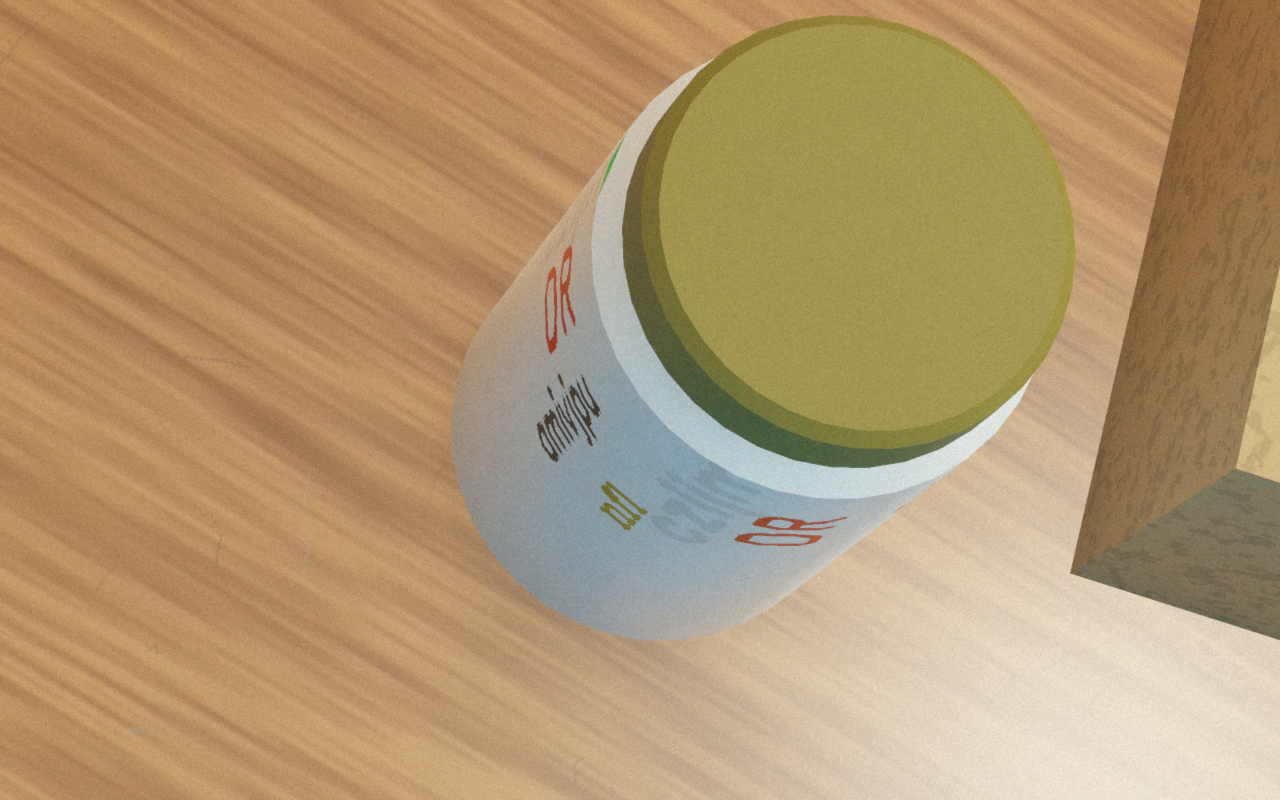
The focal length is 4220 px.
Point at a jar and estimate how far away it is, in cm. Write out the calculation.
Location: (763, 327)
Edges: (580, 193), (944, 475)
Span in the image = sqrt((944 - 580)^2 + (475 - 193)^2) = 460 px
Actual span ≈ 6.5 cm
Distance from the camera = focal length * actual span / span in the image = 4220 * 6.5 / 460 = 59.6 cm
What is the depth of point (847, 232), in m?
0.568
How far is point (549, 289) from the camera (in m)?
0.606
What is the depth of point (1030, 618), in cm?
69.6
